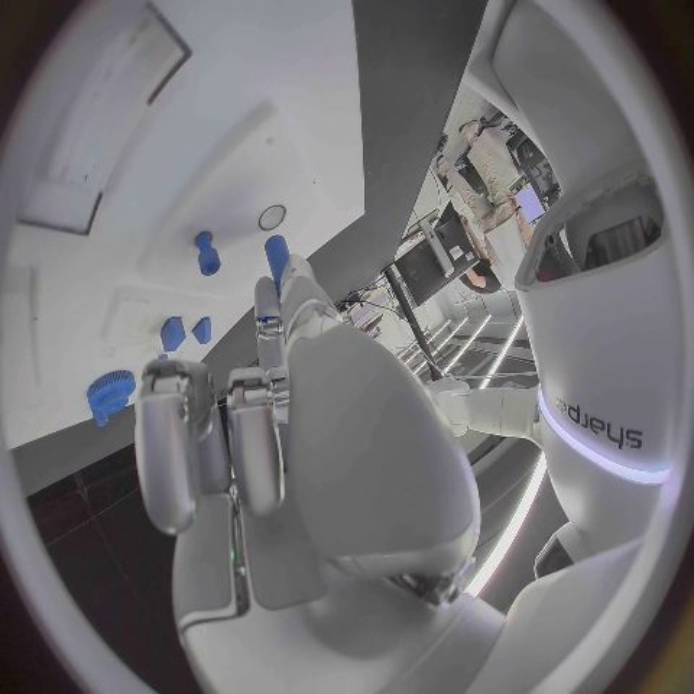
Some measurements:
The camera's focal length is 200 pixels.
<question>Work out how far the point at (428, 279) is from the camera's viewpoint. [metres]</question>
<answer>1.210 meters</answer>
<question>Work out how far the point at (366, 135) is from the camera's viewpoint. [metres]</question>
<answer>0.112 meters</answer>
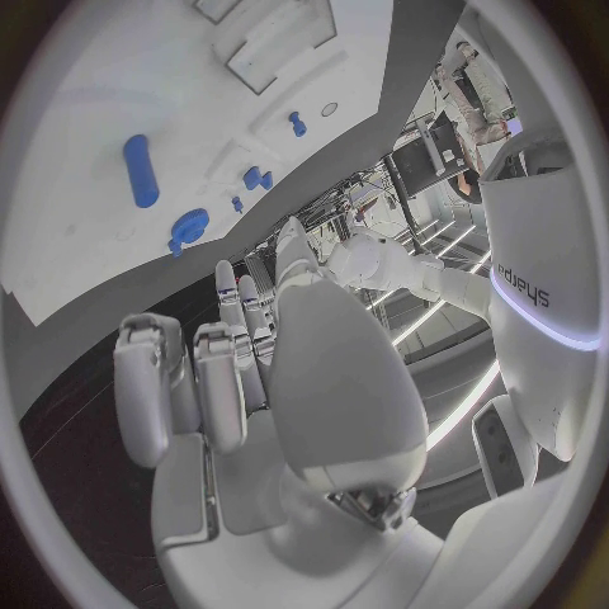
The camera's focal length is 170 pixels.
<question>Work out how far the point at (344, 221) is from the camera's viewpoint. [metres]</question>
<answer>1.155 meters</answer>
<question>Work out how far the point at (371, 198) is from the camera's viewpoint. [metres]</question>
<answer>0.891 meters</answer>
